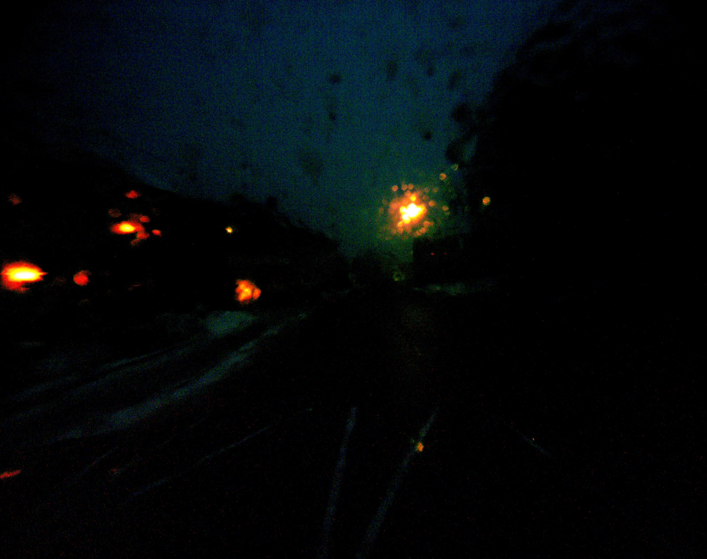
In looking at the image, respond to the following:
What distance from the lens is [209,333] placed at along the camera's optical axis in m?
8.14

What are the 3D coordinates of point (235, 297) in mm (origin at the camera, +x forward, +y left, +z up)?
(15621, 7519, -973)

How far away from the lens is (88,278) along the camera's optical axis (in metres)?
11.1

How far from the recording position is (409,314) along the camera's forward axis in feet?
36.9

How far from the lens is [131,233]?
1344 cm

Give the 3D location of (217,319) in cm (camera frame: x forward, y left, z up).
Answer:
(973, 538, -147)

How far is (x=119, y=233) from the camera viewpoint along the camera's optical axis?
12.6m

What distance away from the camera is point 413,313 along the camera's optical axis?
37.7ft

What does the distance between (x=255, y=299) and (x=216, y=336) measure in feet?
34.9

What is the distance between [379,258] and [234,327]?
6046 cm

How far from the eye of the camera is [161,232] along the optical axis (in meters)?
13.2

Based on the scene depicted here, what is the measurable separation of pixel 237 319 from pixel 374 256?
60197 millimetres

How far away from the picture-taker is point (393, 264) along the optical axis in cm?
7369

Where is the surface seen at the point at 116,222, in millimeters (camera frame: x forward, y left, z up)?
(12797, 12274, 3058)

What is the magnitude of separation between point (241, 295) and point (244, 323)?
7.99 meters

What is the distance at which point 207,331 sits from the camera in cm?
839
